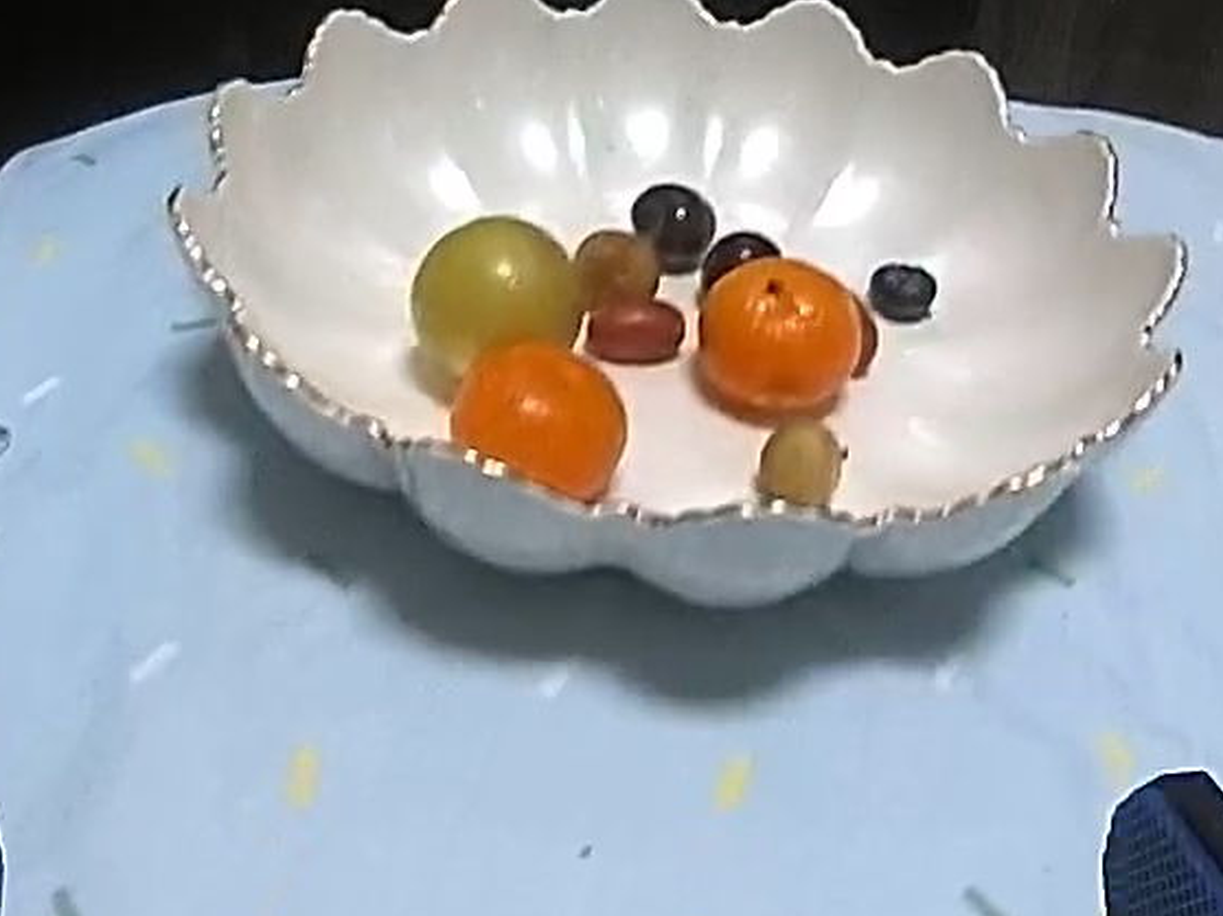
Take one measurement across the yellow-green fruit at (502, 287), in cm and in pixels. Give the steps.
Real size ~ 4.5 cm
Edges: (411, 314), (571, 267)
Size in pixels = sqrt((571 - 411)**2 + (314 - 267)**2) = 167 px
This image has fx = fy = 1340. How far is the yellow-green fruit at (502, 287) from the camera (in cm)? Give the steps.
Depth = focal length * real size / size in pixels = 1340 * 4.5 / 167 = 36.1 cm
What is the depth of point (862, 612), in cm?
33.0
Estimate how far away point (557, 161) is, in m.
0.464
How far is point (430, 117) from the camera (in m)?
0.444
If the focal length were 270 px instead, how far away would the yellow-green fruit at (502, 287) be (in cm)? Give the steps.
Depth = focal length * real size / size in pixels = 270 * 4.5 / 167 = 7.3 cm
